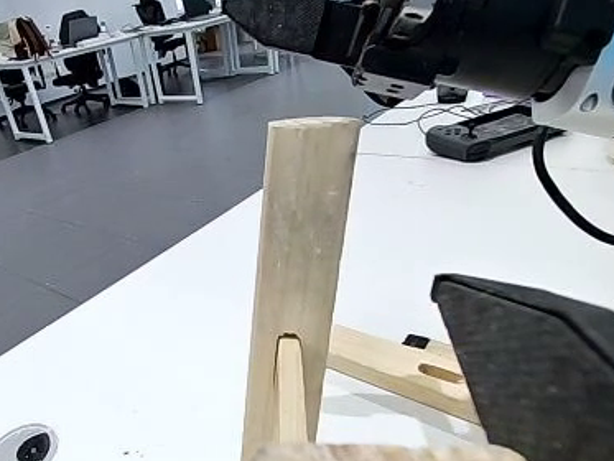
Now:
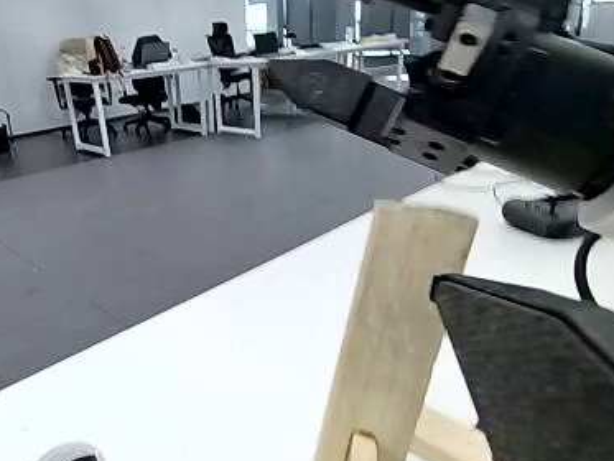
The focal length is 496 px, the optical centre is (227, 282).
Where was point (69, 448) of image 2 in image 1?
[21, 431]
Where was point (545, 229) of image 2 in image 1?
[466, 152]
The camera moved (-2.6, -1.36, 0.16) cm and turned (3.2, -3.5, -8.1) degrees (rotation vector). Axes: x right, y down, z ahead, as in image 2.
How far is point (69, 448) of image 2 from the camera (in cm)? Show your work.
Same point in image 1: (21, 431)
Lens distortion: small
Corrected for the turn = (21, 431) rotated by (-3.2, 3.5, 8.1) degrees = (32, 429)
Disparity in x = 32 − 69 = -37 px
Pixels from centre = 32 − 227 = -195 px
Depth = (focal length × move right − pixels from centre × move ahead) / disparity = (496 × (-2.6) − (-195) × 0.16) / (-37) = (-1289.6 − (-31.2)) / (-37) = -1258.4 / (-37) = 34.0 cm
